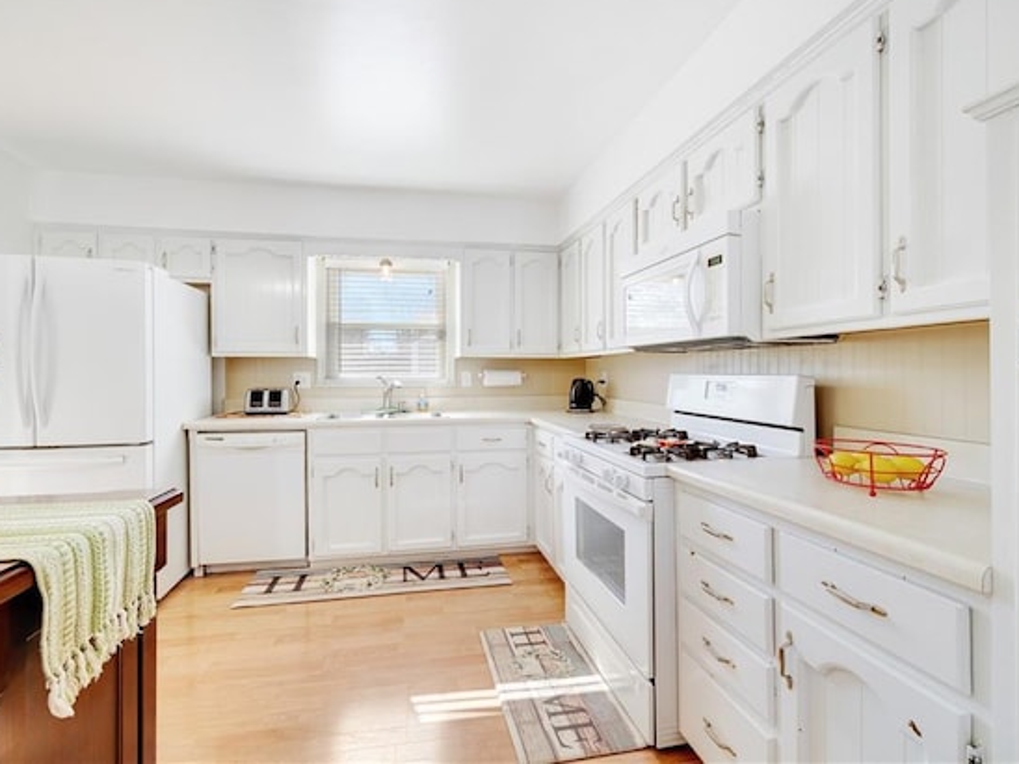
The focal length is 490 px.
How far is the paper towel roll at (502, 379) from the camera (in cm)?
382.8
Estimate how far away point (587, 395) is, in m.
3.473
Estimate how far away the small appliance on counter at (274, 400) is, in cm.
337.5
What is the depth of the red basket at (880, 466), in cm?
122.9
